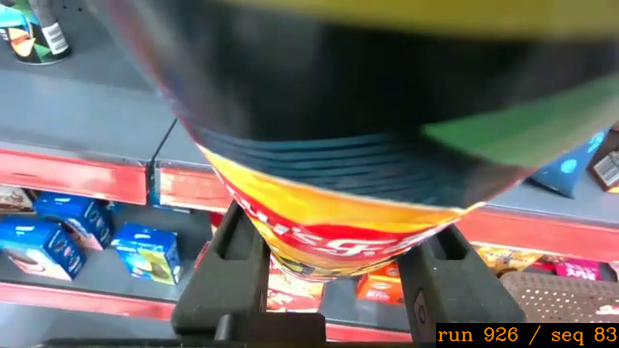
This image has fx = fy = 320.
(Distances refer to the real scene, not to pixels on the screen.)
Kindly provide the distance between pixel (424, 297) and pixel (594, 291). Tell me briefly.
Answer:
They're about 0.416 metres apart.
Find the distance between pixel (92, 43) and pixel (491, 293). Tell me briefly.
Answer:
About 0.579 metres.
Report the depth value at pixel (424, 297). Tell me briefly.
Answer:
0.081 metres from the camera.
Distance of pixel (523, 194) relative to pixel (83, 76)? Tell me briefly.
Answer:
The distance is about 0.555 metres.
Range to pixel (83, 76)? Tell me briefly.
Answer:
Around 0.413 metres.
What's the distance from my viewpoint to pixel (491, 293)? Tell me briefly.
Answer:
Estimated at 0.074 metres.
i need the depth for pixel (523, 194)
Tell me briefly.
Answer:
Somewhere near 0.344 metres.
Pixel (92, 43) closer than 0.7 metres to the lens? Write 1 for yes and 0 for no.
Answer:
1
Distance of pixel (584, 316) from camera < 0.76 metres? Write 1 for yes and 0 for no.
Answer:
1
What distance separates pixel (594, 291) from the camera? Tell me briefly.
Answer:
About 0.356 metres from the camera.
